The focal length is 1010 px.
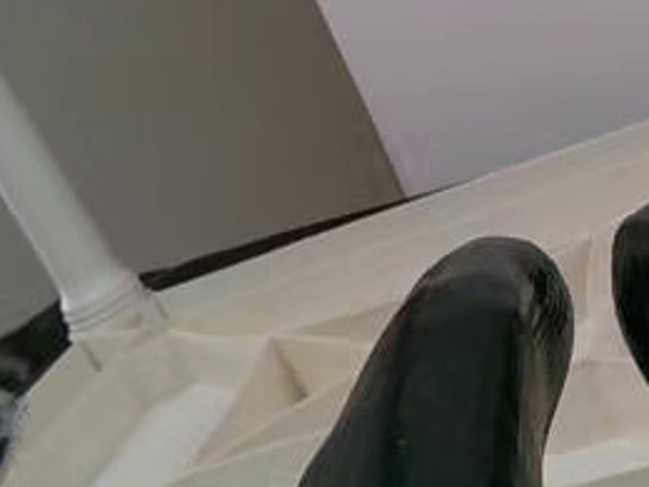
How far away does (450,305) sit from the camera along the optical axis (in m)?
0.077

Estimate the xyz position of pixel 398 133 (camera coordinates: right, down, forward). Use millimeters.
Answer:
(47, -70, 639)

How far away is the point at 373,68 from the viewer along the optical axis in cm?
63.1

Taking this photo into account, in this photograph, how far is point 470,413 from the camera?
2.61 inches

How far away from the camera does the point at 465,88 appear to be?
0.599 meters

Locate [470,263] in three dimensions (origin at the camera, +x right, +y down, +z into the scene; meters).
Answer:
(0.012, 0.002, 0.086)

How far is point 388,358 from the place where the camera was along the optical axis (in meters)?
0.075

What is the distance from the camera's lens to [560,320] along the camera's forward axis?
0.323ft

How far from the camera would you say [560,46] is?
0.552m

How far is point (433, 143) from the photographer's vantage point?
627mm

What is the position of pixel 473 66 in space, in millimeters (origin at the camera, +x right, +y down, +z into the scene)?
(87, -105, 590)

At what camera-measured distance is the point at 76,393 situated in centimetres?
51.1
